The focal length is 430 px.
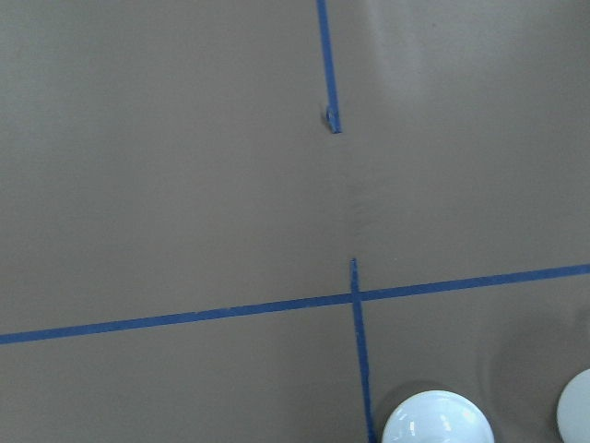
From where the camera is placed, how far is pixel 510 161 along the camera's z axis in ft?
1.473

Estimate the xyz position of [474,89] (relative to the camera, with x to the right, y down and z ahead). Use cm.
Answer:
(19.1, -14.4, 45.9)

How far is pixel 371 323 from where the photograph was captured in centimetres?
43.7

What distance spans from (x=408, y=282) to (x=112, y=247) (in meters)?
0.314

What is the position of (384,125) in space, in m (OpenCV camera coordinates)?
(0.095, -0.106, 0.458)

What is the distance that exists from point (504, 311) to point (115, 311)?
0.401 meters

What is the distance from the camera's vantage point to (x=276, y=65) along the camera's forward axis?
470 mm

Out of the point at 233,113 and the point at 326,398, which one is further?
the point at 233,113

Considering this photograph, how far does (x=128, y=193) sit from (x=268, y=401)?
262mm

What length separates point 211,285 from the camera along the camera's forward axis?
1.467 feet

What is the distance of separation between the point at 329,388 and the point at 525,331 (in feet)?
0.675

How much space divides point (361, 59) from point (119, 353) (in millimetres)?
405

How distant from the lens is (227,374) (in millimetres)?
437

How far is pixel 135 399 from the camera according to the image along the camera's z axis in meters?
0.440

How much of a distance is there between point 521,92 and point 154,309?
0.451m

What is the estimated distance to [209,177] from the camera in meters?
0.459

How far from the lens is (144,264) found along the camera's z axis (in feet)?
1.486

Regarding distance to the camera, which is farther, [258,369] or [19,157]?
[19,157]

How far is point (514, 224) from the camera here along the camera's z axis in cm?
44.2

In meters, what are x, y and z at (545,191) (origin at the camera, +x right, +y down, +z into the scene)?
(0.259, -0.034, 0.444)
